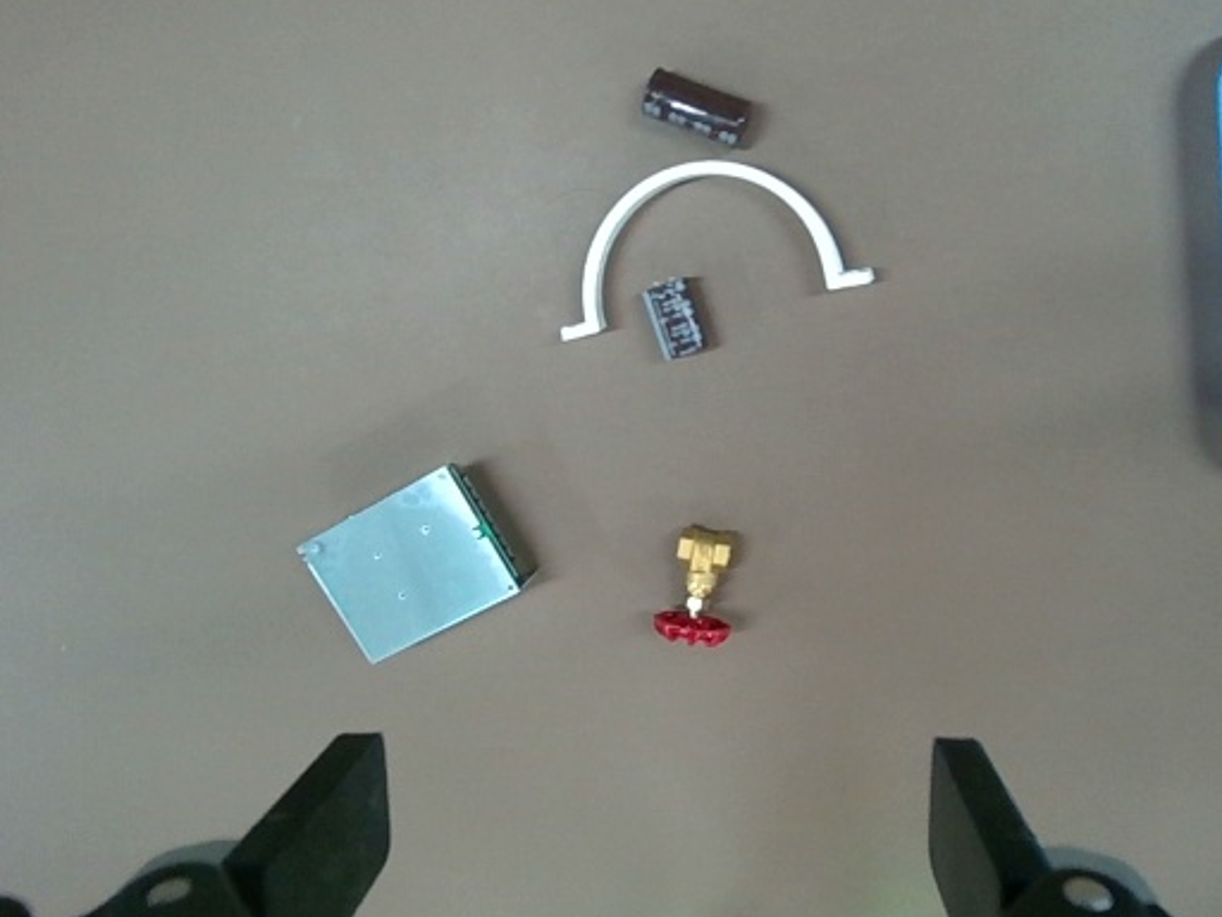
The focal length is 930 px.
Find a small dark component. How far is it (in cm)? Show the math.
Position in the image: (679, 103)
Endpoints: (645, 89), (746, 126)
Span in the image = sqrt((746 - 645)**2 + (126 - 89)**2) = 108 px
Physical span ~ 6.3 cm
Depth = focal length * physical span / span in the image = 930 * 6.3 / 108 = 54.2 cm
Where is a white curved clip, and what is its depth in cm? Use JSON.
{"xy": [838, 278], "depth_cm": 56.2}
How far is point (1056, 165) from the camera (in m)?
0.555
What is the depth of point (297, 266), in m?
0.630
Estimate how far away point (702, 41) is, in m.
0.565
